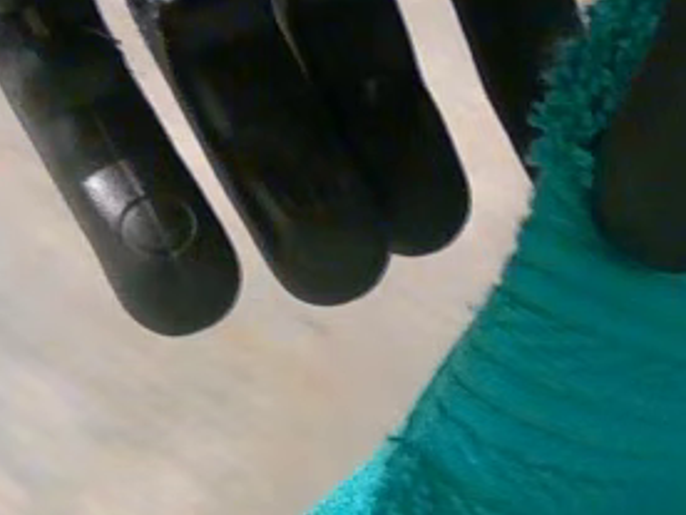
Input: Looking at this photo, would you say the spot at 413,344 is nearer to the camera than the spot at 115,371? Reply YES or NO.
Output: YES.
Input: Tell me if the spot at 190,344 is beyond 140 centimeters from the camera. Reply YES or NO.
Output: NO.
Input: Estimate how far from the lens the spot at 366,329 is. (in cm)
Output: 63.2 centimeters.
